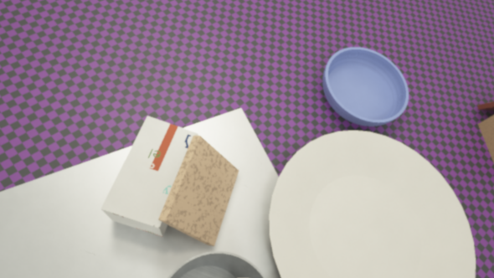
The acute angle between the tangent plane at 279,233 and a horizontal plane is 26 deg.
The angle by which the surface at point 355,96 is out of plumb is 90 deg.
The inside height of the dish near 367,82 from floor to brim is 0.023 meters.
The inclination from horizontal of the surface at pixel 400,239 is 0 deg.
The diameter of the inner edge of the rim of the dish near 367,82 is 0.110 meters.
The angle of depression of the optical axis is 62 deg.
